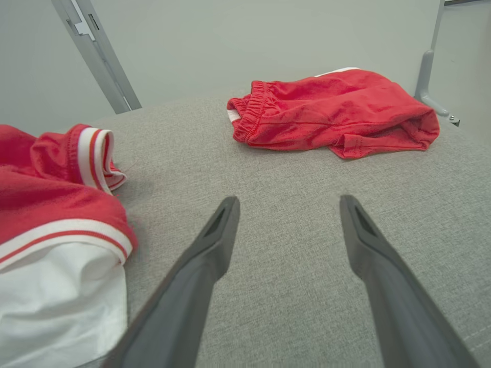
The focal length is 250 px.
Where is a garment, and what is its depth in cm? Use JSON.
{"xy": [344, 110], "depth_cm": 25.5}
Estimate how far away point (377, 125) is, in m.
0.24
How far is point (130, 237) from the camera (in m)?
0.17
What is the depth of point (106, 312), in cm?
15.5
